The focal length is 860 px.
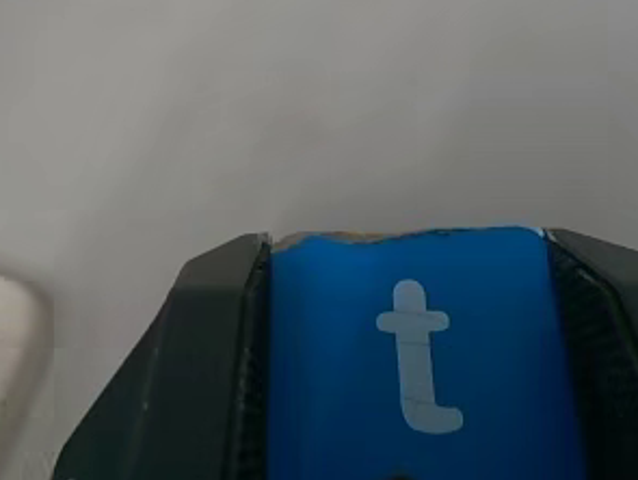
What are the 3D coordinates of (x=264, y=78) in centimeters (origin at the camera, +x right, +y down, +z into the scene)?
(-0.9, -2.6, 13.9)

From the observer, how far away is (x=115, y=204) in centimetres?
12.7

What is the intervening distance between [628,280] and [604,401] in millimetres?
12

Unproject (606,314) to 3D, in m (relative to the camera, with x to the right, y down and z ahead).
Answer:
(0.026, 0.007, 0.078)

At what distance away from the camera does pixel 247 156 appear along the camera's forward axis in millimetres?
132

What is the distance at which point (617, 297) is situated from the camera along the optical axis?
0.078 m

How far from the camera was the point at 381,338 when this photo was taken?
0.090 metres

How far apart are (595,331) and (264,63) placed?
7.9 centimetres

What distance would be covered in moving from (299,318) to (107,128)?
58mm

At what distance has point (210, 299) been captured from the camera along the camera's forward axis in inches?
3.10

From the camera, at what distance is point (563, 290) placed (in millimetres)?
89

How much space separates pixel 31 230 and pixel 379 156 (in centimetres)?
5.3

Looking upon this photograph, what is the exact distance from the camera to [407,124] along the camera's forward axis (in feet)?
0.434

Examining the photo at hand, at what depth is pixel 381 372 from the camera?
8.8cm

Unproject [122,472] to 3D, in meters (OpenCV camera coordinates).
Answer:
(-0.014, 0.017, 0.064)

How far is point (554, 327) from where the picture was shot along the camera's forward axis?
0.296 feet

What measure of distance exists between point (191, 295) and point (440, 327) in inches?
1.06
